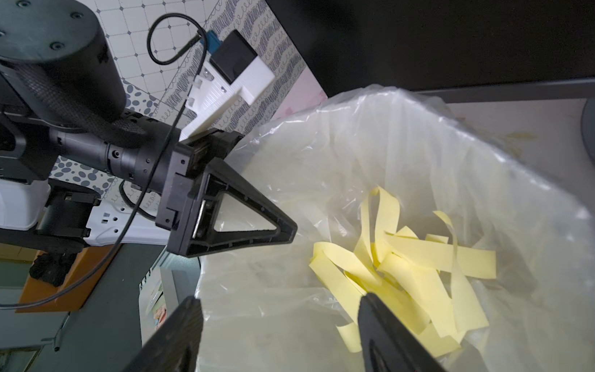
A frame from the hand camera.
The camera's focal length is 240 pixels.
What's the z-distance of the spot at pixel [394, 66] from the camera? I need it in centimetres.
21.6 cm
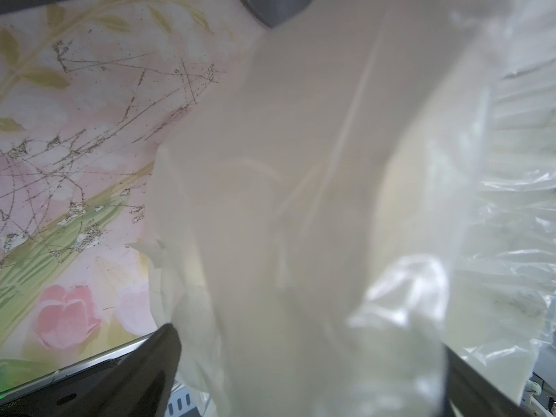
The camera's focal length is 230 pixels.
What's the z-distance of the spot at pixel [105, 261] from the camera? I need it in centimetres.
26.8 cm
